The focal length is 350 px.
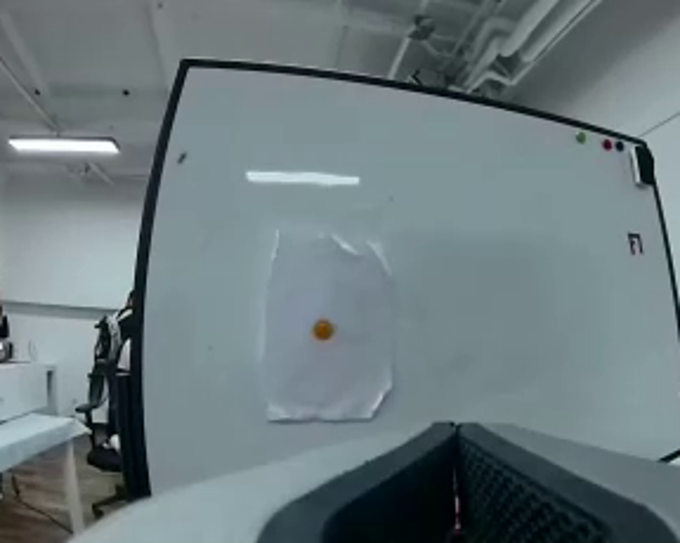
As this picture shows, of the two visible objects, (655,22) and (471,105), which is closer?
(471,105)

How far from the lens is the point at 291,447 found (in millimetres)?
563

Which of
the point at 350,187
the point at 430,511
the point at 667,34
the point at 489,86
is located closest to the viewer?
the point at 430,511

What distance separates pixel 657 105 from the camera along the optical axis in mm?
1213

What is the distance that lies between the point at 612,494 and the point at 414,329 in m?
0.568

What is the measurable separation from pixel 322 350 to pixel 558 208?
1.912ft

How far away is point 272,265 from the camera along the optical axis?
0.613m

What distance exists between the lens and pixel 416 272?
2.062 ft

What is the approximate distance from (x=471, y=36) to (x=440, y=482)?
290.0cm

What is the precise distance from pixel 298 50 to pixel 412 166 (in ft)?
9.097

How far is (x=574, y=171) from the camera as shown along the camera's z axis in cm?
70.4

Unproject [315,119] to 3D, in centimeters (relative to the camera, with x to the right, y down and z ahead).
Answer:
(-5.7, -29.0, 66.9)

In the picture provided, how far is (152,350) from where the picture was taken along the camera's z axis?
1.894 feet

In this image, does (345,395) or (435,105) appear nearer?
(345,395)

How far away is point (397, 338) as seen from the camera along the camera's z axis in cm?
60.5

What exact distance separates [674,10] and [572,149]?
1.515 m

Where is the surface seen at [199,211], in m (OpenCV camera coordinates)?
(-0.242, -0.099, 0.622)

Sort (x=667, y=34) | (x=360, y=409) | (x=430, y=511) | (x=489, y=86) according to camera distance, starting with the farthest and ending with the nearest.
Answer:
(x=489, y=86) > (x=667, y=34) > (x=360, y=409) > (x=430, y=511)

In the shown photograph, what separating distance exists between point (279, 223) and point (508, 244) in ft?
1.439

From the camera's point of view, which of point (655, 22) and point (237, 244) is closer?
point (237, 244)

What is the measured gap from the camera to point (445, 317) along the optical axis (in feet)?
2.023

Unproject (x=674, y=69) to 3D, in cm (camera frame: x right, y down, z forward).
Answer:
(157.2, -102.8, 108.0)

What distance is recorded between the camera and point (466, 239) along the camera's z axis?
648 mm
